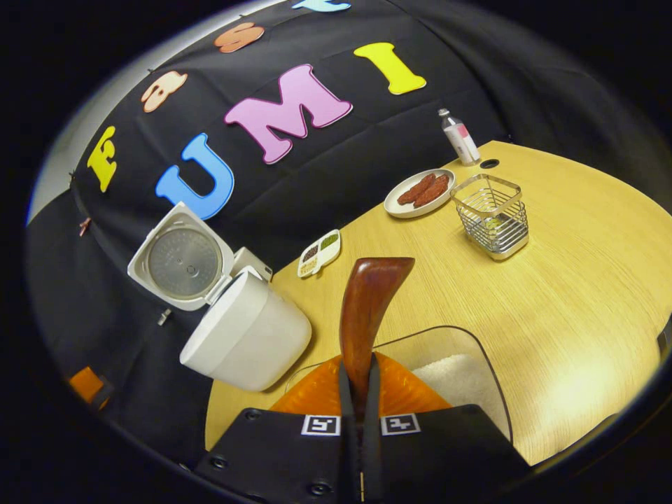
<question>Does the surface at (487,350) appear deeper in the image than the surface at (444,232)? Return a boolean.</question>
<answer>false</answer>
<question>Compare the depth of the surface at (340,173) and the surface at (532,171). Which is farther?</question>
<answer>the surface at (340,173)</answer>
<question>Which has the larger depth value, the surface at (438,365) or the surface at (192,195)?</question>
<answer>the surface at (192,195)</answer>
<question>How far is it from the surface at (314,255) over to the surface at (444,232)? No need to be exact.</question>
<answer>38 cm</answer>
